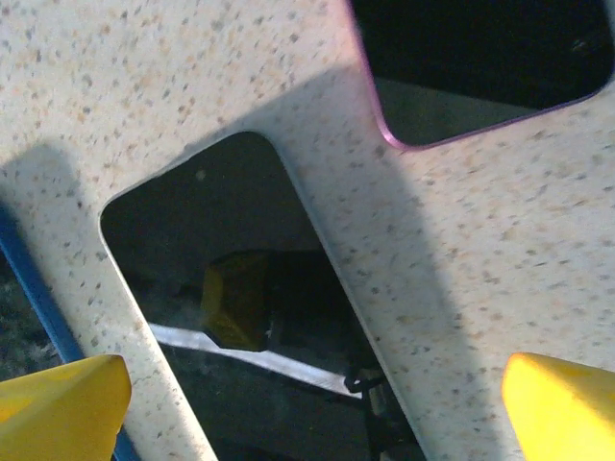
1. Lining up with the phone near (455,67) — what's the left/right and up/down move for the gripper? Roughly is fine. Answer in a sentence.
Centering the claw on the phone near (455,67) means moving it 0.04 metres to the right and 0.07 metres up.
2. gripper pushed 0.11 metres where it points... still short of the phone near (455,67)?
Nope.
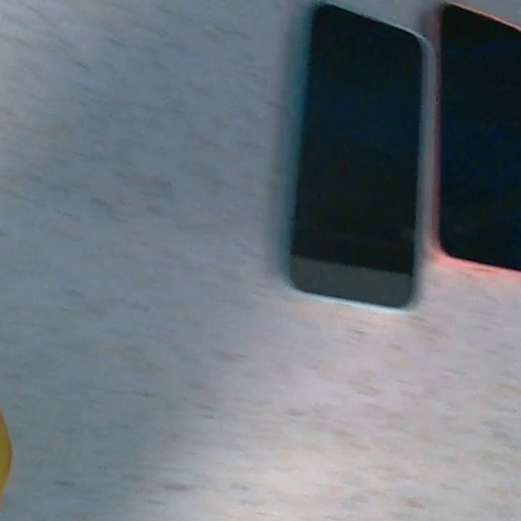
3. gripper pushed 0.1 metres where it points... still short of the phone near (355,218)?
Yep.
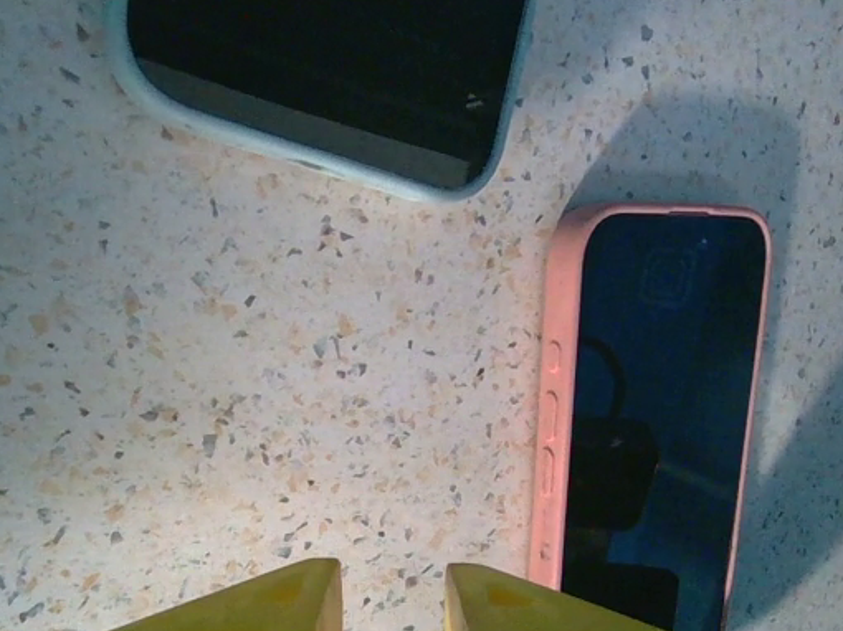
4. gripper pushed 0.2 metres where it points... still short of the pink case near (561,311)?
Nope.
